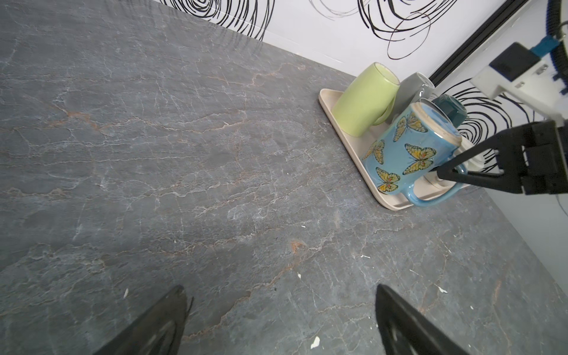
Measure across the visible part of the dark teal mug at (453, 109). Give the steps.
True size ≈ 6.7 cm
Edge pixels: (440, 95), (463, 121)
Apparent size = √((463 − 440)² + (121 − 95)²) = 35 px
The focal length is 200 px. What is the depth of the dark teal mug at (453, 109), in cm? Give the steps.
Depth = focal length × true size ÷ apparent size = 200 × 6.7 ÷ 35 = 38.3 cm
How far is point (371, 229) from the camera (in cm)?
28.6
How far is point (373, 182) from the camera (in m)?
0.336
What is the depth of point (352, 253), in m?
0.250
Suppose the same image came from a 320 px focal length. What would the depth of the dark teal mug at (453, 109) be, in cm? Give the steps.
Depth = focal length × true size ÷ apparent size = 320 × 6.7 ÷ 35 = 61.3 cm
